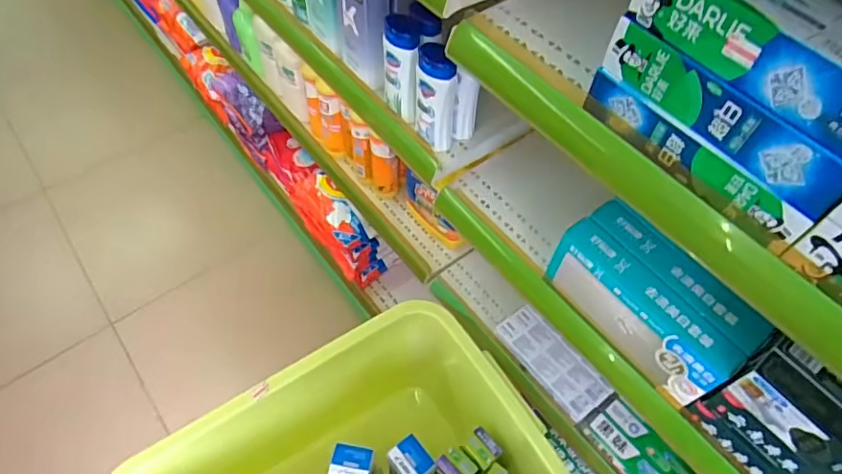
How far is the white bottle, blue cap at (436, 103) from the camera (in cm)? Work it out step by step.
Edge pixels: (437, 43), (435, 152)
Physical span ≈ 14.8 cm
Apparent span = sqrt((437 - 435)^2 + (152 - 43)^2) = 109 px
Focal length ≈ 530 px
Depth = focal length * physical span / apparent span = 530 * 14.8 / 109 = 72.0 cm
